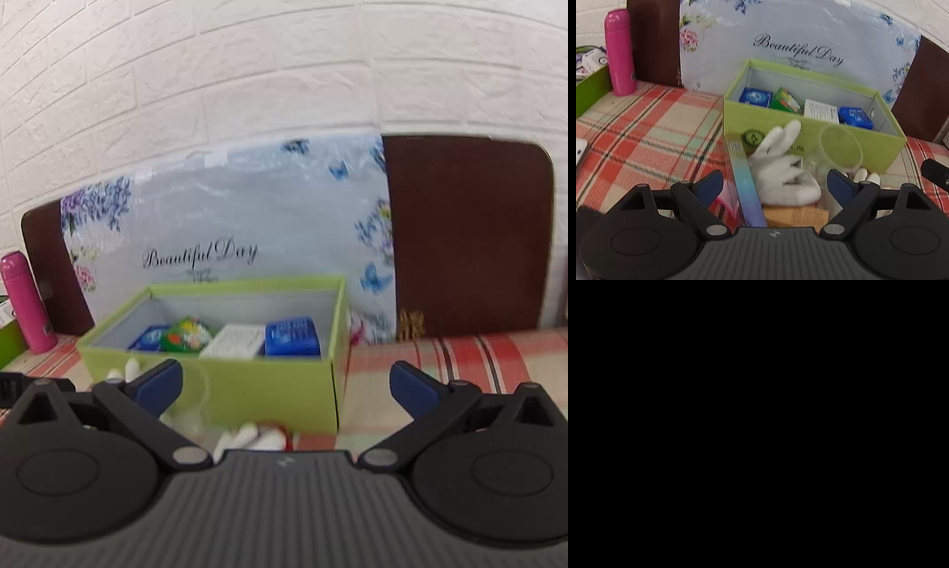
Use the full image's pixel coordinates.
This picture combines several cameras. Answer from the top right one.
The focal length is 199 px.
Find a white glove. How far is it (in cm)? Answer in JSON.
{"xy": [783, 167], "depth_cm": 25.1}
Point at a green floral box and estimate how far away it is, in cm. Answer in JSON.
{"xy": [787, 103], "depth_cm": 34.3}
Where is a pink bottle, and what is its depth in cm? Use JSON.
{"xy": [618, 52], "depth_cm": 30.1}
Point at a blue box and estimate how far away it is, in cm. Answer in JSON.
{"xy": [755, 97], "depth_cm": 35.5}
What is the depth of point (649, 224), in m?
0.056
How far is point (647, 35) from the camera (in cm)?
34.4
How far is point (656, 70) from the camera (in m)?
0.394
